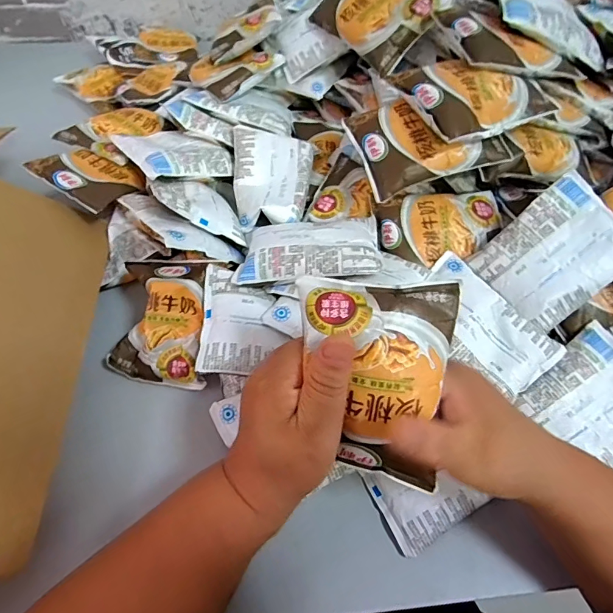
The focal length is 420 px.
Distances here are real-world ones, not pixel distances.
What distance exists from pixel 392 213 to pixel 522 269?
0.415 feet

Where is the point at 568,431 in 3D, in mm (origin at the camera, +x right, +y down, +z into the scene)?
(213, 102, 357)

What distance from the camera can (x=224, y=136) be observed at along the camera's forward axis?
0.450m

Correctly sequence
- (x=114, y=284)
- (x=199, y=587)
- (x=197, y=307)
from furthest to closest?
(x=114, y=284)
(x=197, y=307)
(x=199, y=587)

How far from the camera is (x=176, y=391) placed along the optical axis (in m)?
0.369

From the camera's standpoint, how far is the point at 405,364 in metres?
0.244

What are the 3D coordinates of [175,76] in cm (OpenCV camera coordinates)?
(-17.2, -30.0, 53.4)

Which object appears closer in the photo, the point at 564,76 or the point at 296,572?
the point at 296,572

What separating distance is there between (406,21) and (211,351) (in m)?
0.381

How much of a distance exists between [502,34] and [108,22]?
0.614m

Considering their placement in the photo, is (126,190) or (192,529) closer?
(192,529)

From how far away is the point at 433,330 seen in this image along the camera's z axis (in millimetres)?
250

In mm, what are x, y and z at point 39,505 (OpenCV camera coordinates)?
(-185, 137, 282)

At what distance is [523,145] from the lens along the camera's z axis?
15.75 inches

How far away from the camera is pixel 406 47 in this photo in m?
0.439

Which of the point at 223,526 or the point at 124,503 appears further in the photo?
the point at 124,503

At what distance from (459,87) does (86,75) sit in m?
0.502

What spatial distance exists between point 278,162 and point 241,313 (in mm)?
185

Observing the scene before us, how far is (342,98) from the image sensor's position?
1.685 feet

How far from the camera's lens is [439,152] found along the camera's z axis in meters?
0.383

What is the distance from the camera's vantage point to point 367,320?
0.242 metres

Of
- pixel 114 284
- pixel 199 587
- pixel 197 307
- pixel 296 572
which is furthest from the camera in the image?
pixel 114 284

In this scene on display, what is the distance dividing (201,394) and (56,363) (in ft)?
0.388
